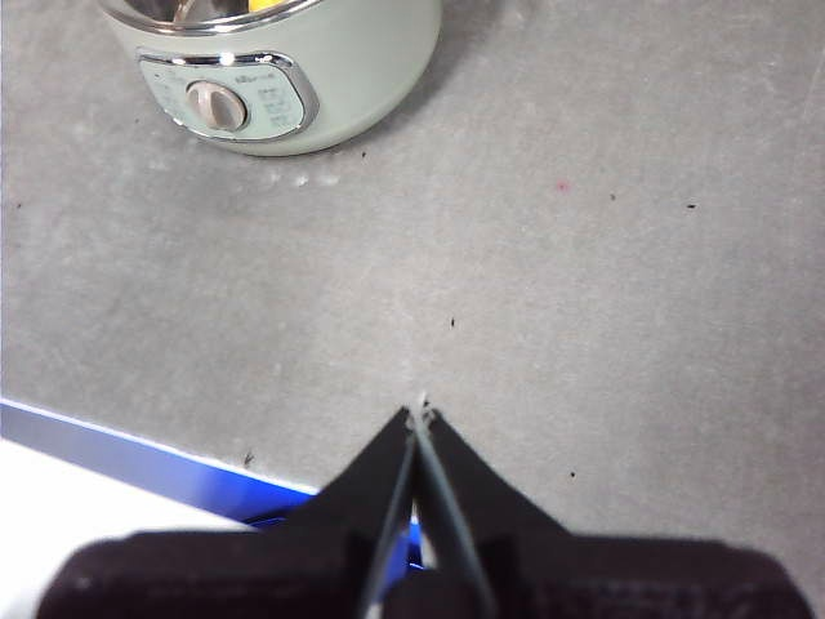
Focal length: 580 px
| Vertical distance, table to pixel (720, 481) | 0.0cm |
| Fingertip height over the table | 24.4cm |
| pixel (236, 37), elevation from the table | 12.6cm |
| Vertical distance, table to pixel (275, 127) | 6.2cm |
